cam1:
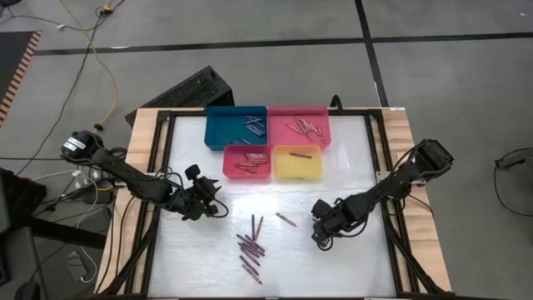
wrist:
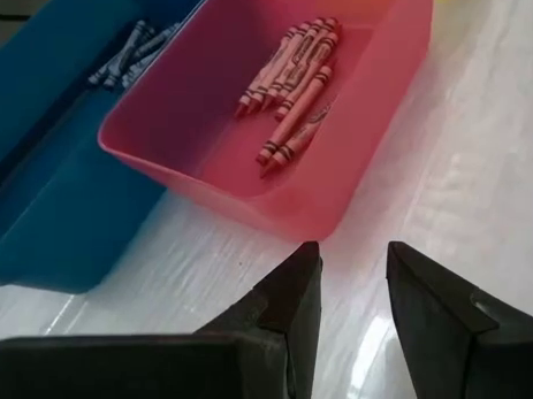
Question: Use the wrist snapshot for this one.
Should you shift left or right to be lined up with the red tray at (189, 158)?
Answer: It's left for the red tray at (189, 158).

